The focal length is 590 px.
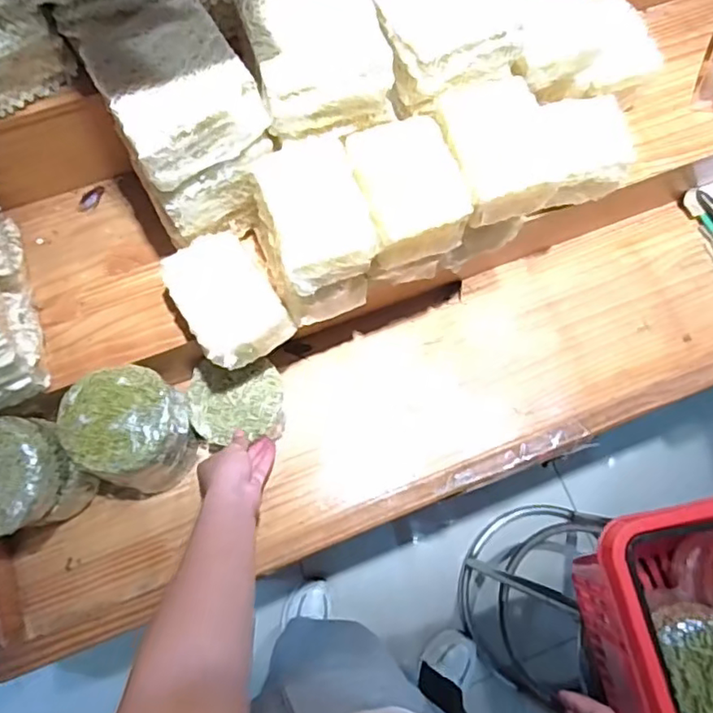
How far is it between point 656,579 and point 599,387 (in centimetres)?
23.8

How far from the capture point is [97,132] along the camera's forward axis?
62.5 centimetres

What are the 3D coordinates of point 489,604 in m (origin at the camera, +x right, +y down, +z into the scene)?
(0.287, 0.532, 1.285)

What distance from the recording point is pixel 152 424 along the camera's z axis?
0.585 meters

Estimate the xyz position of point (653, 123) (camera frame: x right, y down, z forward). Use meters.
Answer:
(0.373, -0.293, 0.729)

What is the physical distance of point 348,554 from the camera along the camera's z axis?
4.272 ft

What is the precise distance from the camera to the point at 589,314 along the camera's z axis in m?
0.806

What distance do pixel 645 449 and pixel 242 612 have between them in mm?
1243

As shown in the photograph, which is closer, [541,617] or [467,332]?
[467,332]

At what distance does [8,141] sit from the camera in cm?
58.8

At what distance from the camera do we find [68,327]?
64.3 cm

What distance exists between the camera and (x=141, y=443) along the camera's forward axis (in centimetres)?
57.7

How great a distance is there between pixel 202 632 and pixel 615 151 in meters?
0.605

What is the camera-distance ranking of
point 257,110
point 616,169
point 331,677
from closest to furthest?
point 257,110, point 331,677, point 616,169

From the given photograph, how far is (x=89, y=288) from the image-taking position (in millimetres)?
651

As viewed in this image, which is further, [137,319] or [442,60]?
[137,319]

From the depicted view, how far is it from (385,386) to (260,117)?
385mm

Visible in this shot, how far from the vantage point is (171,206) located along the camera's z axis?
0.540 meters

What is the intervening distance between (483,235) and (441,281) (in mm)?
177

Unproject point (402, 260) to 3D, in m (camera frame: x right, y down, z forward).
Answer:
(0.045, -0.094, 0.570)

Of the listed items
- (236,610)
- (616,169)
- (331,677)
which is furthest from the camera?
(616,169)

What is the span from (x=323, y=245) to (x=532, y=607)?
1131mm

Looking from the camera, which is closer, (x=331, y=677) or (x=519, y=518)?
(x=331, y=677)
